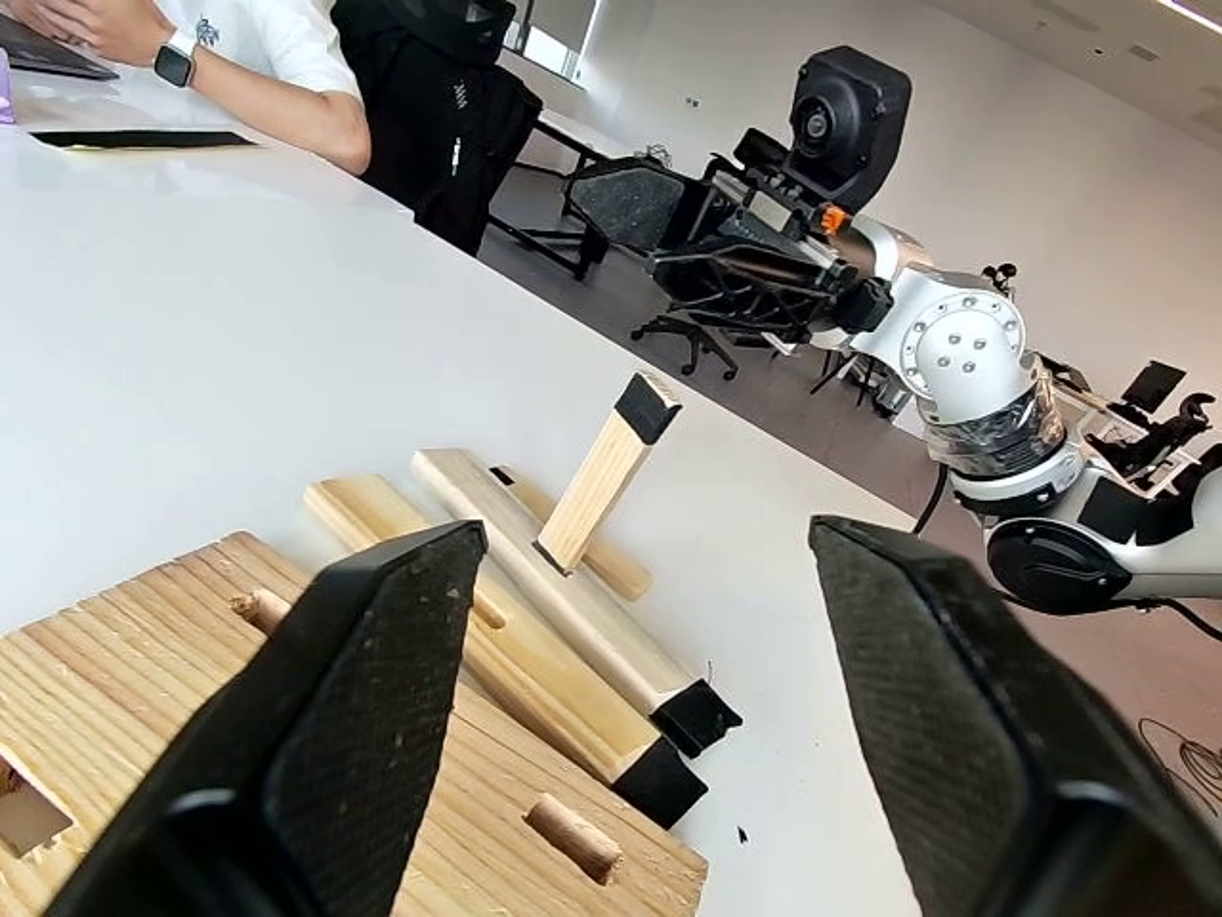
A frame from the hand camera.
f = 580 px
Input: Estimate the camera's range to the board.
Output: The camera is 18 centimetres from the board.
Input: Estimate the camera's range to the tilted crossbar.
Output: The camera is 29 centimetres from the tilted crossbar.
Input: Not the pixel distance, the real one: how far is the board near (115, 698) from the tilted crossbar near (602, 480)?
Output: Somewhere around 20 centimetres.
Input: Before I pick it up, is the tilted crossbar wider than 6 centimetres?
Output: No
